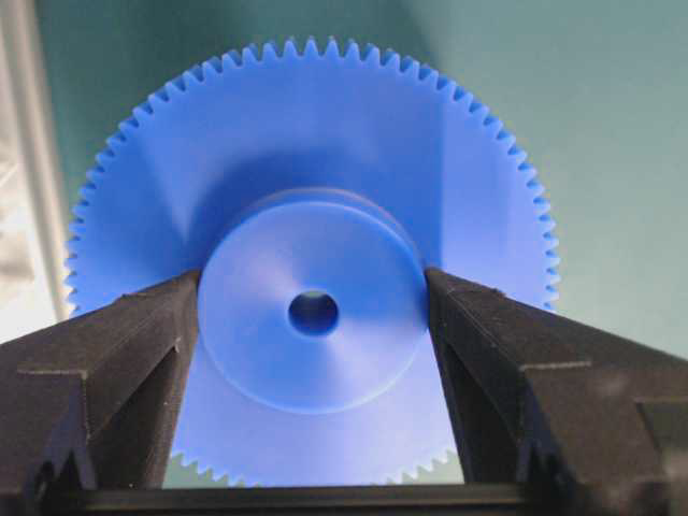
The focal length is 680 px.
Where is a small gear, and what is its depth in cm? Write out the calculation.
Pixel: (309, 176)
Endpoints: (187, 71), (451, 448)
Size in the image = sqrt((451 - 187)^2 + (448 - 71)^2) = 460 px
True size ≈ 11.5 cm
Distance = focal length * true size / size in the image = 680 * 11.5 / 460 = 17.0 cm
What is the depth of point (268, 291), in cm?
15.7
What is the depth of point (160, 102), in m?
0.156
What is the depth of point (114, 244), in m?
0.165
